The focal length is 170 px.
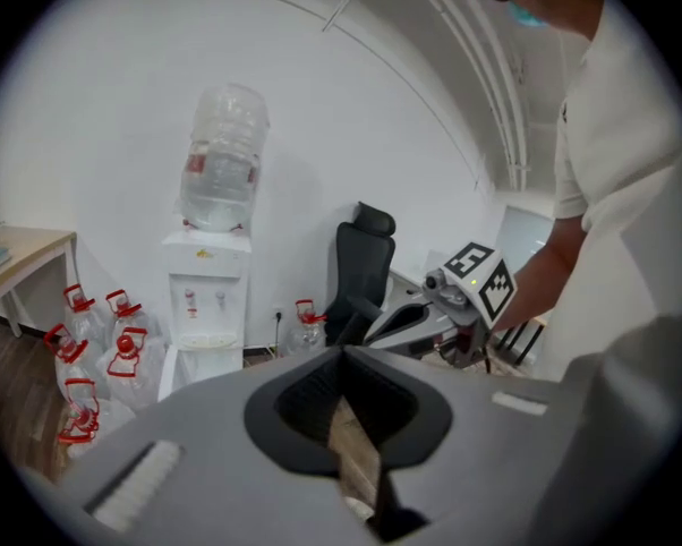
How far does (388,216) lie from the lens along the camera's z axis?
1111 millimetres

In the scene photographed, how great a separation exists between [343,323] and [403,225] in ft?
2.959

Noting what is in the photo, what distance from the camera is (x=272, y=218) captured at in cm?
79.1

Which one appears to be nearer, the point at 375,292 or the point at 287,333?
the point at 287,333

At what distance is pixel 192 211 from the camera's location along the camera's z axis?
0.431m

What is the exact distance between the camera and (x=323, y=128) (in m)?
0.725

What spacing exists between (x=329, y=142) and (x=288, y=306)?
991 millimetres

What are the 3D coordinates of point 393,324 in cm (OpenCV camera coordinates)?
(6.9, 6.8, 21.6)

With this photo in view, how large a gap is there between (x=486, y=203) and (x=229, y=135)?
3542 mm

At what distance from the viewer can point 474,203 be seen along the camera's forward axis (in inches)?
78.09

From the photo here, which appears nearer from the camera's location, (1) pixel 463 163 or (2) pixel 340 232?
(2) pixel 340 232

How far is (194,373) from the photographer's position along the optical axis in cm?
58.9

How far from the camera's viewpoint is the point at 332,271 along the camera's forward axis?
1131 millimetres

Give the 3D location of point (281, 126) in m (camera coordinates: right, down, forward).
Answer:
(-0.276, -0.689, 0.623)

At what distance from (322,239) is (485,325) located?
3.014 feet

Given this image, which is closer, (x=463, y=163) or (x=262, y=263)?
(x=262, y=263)

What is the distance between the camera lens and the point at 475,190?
190.0 cm
